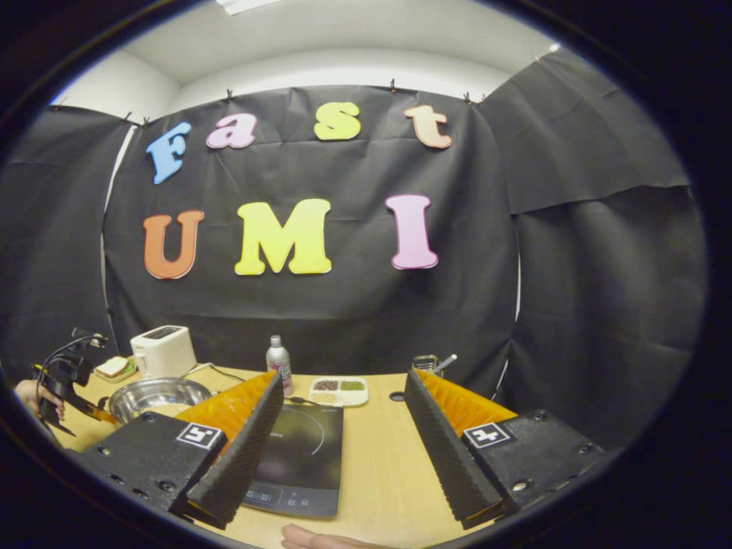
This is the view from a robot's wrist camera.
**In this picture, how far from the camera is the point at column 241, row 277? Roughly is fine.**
0.82 m or so.

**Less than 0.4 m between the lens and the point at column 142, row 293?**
nope

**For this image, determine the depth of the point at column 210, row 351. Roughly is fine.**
Somewhere near 0.79 m.

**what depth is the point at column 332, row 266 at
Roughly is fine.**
Maybe 0.87 m.

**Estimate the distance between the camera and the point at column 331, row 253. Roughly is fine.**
Approximately 0.87 m.

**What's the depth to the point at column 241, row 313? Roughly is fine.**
Somewhere near 0.81 m.

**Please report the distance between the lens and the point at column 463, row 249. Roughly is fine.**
Roughly 0.86 m from the viewpoint.

